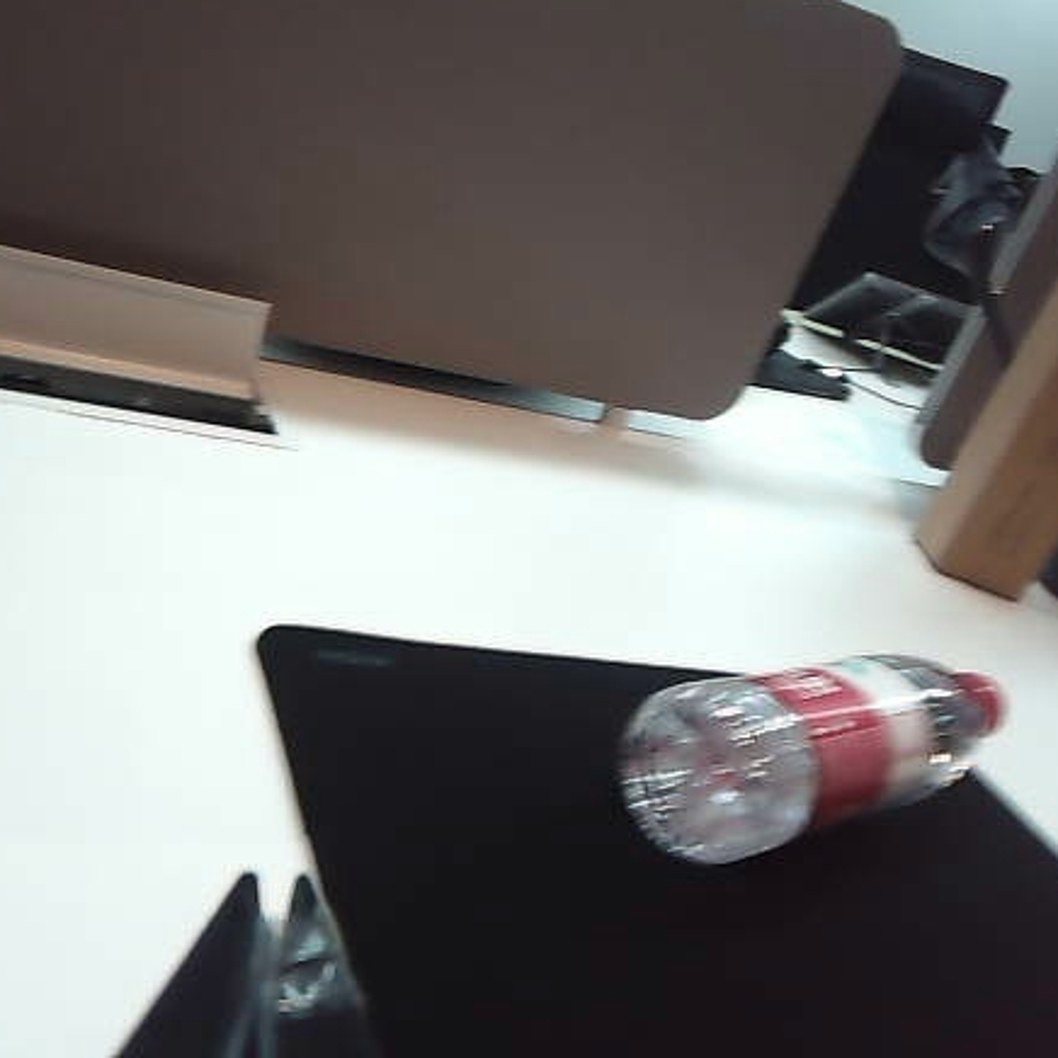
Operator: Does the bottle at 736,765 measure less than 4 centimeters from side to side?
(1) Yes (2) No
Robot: (2)
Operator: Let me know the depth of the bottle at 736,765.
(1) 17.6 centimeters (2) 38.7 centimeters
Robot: (2)
